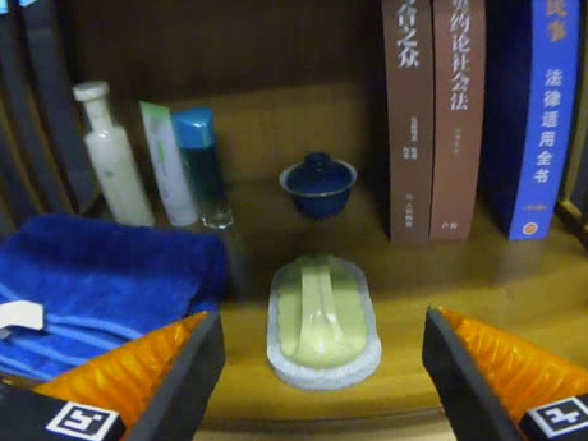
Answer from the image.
- How far is the spot at pixel (263, 28) to the spot at pixel (529, 330), in centimeters?
- about 43.9 centimetres
- Quick one: depth of the spot at pixel (427, 294), in centimeters?
- about 32.6 centimetres
- Depth to the spot at pixel (263, 28), please. (Unit: centimeters)
- about 43.1 centimetres
- Which is nearer to the camera, would you say: the wooden desk near (518, 294) or the spot at pixel (127, 81)?
- the wooden desk near (518, 294)
- How far would I have to move to get from the spot at pixel (127, 81) to the wooden desk near (518, 294) in a straight line, in centimeters?
- about 51.4 centimetres
- Give me the depth of the spot at pixel (123, 119). (Unit: centimeters)
- about 51.2 centimetres
